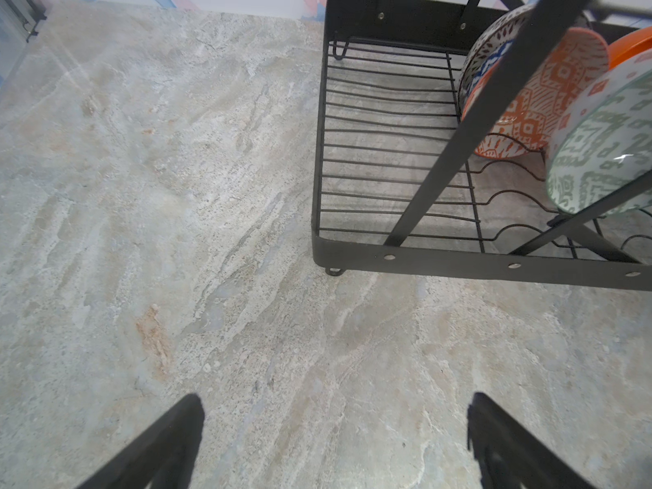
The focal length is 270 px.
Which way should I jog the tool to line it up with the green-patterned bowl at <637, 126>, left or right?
right
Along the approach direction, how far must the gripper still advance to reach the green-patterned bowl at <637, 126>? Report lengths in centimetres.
Approximately 13.8 cm.
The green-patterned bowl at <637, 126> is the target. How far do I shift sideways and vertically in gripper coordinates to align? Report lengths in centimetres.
Right 20.4 cm; up 7.4 cm.
